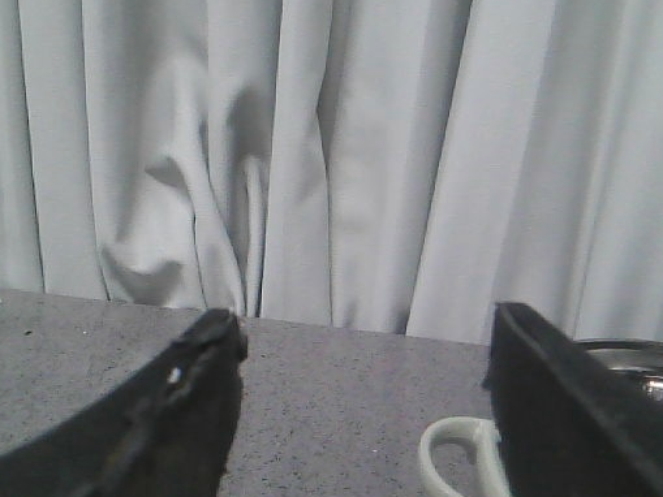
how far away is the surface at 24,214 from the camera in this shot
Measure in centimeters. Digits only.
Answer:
70.5
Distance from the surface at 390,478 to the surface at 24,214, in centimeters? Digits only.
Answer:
47.5
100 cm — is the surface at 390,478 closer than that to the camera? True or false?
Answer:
True
